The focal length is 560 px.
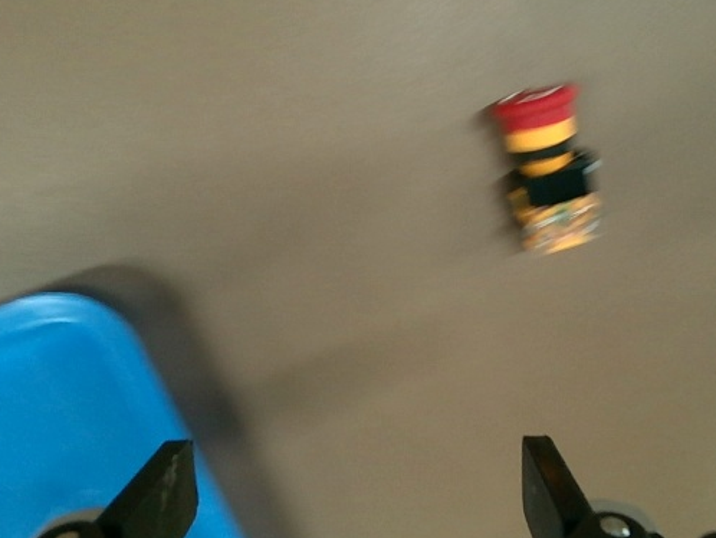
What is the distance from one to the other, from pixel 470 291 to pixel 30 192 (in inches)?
8.96

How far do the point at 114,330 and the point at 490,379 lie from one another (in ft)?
0.653

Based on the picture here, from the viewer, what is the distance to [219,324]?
0.302 m

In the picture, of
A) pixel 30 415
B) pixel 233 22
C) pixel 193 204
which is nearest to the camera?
pixel 233 22

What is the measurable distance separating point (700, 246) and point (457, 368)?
0.154 m

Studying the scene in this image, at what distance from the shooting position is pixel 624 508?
345 millimetres

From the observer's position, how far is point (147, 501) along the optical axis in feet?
0.409

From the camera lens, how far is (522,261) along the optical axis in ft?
0.979

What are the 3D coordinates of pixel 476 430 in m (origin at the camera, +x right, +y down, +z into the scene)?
(0.070, 0.095, 0.327)

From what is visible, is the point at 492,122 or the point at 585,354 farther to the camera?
the point at 585,354

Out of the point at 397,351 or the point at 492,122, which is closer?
the point at 492,122

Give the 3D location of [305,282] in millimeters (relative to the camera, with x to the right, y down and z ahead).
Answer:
(-27, 7, 297)

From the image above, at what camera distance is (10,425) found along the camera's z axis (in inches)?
12.17

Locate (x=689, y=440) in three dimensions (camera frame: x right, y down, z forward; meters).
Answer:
(0.206, 0.107, 0.335)

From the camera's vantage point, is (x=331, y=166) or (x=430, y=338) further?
(x=430, y=338)

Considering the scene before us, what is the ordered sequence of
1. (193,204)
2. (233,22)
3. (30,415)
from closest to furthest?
(233,22) → (193,204) → (30,415)

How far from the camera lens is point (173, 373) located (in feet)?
1.013

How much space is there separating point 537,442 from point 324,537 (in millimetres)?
243

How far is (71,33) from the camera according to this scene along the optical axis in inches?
10.23

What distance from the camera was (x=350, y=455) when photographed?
327mm

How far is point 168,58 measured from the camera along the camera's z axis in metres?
0.264

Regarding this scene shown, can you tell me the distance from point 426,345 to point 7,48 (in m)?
0.251

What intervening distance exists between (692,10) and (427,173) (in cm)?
15.9
